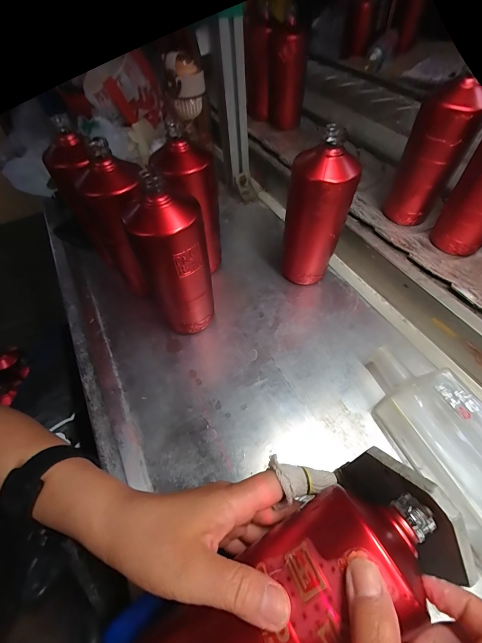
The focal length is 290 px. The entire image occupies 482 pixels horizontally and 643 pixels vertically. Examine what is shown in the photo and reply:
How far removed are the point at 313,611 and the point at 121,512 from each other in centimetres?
12.8

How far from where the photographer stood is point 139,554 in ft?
0.564

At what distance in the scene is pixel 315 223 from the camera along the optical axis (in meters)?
0.386

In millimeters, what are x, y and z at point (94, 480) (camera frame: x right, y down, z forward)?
(-111, 121, 220)

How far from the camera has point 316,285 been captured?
0.481 meters

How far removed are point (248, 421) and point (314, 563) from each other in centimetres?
18.5

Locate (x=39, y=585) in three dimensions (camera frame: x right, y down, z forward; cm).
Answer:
(-15.2, 19.9, 21.8)

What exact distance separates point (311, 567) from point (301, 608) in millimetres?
19

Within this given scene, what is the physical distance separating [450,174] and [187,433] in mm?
545

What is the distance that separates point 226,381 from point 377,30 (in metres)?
1.629

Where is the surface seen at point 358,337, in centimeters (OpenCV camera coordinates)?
(16.9, 2.3, 41.9)

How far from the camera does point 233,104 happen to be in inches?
22.20

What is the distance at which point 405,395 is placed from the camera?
316mm

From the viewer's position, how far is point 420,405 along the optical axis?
30.8 cm

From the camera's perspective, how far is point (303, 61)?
0.731 meters

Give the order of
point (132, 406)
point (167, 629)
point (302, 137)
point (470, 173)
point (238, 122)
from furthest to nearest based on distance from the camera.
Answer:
point (302, 137)
point (238, 122)
point (470, 173)
point (132, 406)
point (167, 629)

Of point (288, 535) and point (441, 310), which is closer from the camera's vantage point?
point (288, 535)

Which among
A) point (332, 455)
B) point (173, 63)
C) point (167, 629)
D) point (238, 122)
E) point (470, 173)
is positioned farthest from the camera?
point (238, 122)

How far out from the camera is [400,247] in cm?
48.4

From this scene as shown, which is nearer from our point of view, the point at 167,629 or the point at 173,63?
the point at 167,629

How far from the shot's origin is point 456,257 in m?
0.469

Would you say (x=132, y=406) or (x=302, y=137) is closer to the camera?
(x=132, y=406)

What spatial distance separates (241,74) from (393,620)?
0.709m
